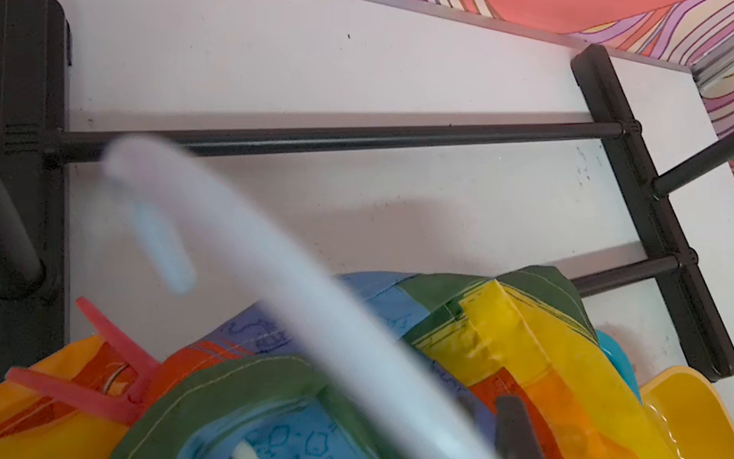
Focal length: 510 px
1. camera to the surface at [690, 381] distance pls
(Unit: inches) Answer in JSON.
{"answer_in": 17.1}
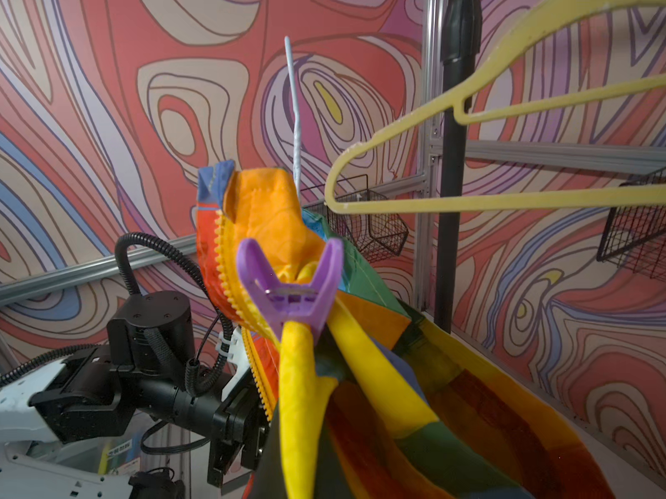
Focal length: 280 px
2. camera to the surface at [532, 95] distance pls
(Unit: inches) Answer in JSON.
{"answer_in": 21.9}
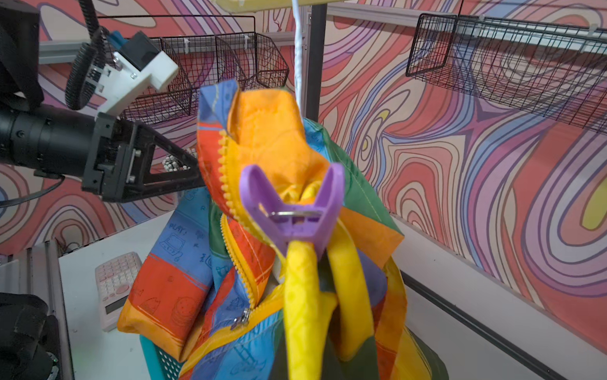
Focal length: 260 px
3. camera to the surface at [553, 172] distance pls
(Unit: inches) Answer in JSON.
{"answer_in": 19.3}
